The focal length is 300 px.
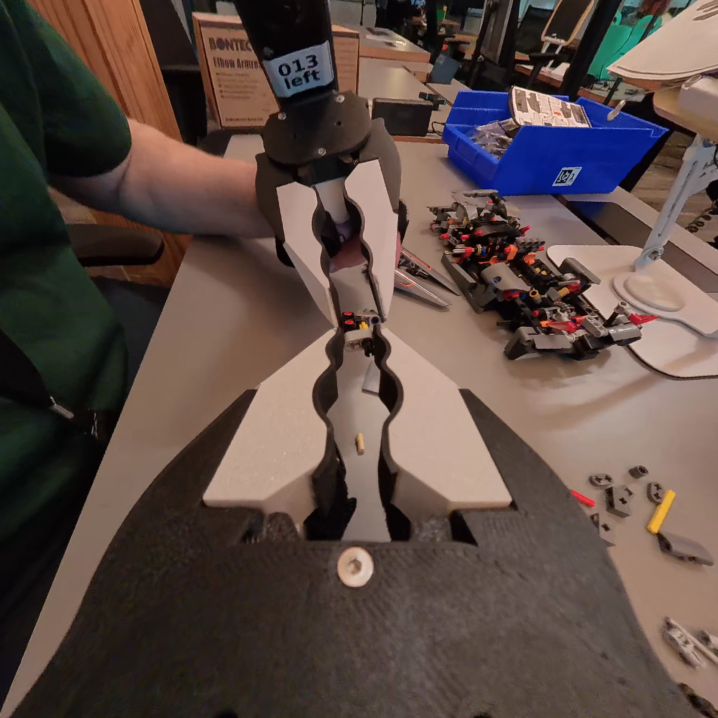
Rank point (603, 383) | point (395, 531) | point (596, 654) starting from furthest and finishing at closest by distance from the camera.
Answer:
point (603, 383) → point (395, 531) → point (596, 654)

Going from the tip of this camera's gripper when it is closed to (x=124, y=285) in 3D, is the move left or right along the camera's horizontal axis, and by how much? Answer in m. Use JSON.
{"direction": "left", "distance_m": 0.317}

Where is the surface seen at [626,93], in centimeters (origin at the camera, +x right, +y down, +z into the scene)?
(156.6, -155.5, 176.3)

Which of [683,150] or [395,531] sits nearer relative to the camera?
[395,531]

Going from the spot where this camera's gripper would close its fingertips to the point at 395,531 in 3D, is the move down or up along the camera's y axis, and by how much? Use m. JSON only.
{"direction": "down", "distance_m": 0.121}

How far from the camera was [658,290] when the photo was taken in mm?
354

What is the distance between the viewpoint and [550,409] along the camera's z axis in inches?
9.91

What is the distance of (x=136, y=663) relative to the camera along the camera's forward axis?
0.130 ft

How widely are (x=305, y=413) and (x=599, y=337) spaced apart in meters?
0.305

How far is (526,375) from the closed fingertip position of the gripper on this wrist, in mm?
196

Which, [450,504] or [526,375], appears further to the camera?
[526,375]

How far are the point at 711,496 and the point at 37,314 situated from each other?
0.483 m

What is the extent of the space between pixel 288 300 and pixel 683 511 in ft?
1.163

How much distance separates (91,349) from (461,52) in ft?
16.025

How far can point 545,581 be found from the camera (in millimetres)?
51

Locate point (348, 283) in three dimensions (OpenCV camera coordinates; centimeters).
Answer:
(-1.2, -8.5, 33.7)

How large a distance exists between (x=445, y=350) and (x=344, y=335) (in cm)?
16.2

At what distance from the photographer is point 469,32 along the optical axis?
4.693 meters

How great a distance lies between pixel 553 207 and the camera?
511mm

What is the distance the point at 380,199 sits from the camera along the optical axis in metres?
0.184

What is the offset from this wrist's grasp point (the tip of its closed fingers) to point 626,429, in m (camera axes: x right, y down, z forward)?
(0.217, 0.072, 0.093)

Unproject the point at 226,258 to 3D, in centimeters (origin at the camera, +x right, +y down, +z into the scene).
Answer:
(-15.3, -11.6, 34.7)

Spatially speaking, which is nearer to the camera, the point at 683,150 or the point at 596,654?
the point at 596,654

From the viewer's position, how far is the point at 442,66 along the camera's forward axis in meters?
1.203

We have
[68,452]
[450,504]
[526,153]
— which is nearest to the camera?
[450,504]

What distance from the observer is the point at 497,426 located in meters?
0.082

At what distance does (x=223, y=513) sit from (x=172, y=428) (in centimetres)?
18.8
